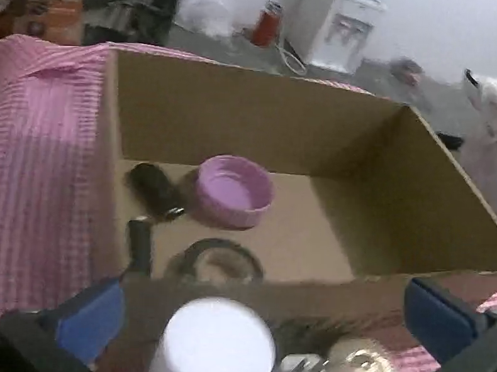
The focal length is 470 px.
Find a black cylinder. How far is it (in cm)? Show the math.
Pixel: (156, 188)
Edges: (139, 204), (171, 180)
Apparent size = sqrt((171 - 139)^2 + (204 - 180)^2) = 40 px
Physical size ≈ 3.5 cm
Distance = focal length * physical size / apparent size = 470 * 3.5 / 40 = 41.1 cm
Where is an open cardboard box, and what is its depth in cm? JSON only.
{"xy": [386, 135], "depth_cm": 50.9}
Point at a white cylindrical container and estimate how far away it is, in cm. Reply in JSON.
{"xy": [213, 358], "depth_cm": 20.5}
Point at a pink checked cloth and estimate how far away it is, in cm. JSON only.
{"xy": [21, 173], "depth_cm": 37.4}
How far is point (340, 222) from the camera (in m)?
0.484
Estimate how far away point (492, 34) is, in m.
2.378
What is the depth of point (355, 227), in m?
0.487
